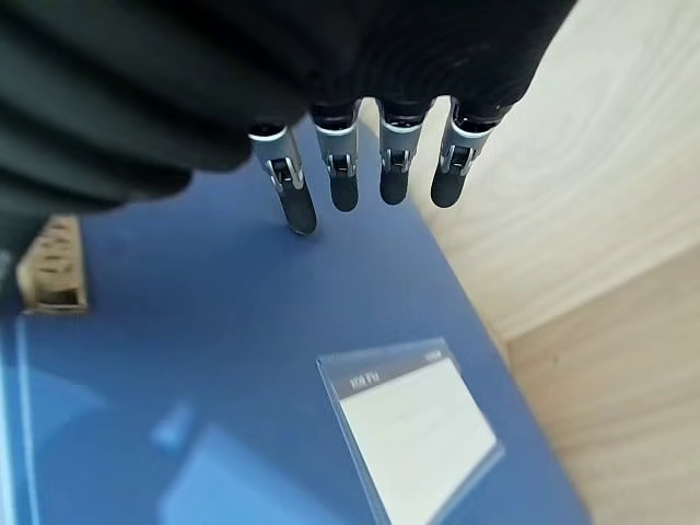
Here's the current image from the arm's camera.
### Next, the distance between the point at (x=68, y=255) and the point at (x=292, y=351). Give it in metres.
approx 0.074 meters

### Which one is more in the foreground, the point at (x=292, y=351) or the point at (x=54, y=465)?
The point at (x=54, y=465), I think.

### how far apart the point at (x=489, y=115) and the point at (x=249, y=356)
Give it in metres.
0.106 meters or so.

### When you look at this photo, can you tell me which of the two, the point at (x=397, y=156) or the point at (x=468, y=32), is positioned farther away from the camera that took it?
The point at (x=397, y=156) is further away.

